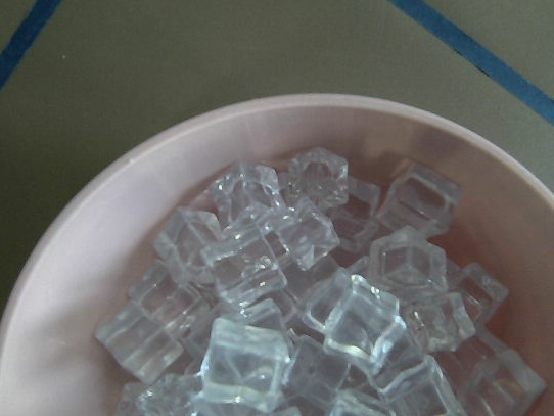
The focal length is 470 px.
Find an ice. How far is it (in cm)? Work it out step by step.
Position in the image: (422, 198)
Opposite edges: (390, 189), (451, 218)
Size in pixels = √((451 - 390)² + (218 - 189)²) = 68 px
Real size ≈ 2.6 cm
Depth = focal length · real size / size in pixels = 470 · 2.6 / 68 = 18.0 cm
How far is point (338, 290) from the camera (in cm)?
18.4
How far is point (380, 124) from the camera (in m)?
0.151
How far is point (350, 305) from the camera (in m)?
0.181
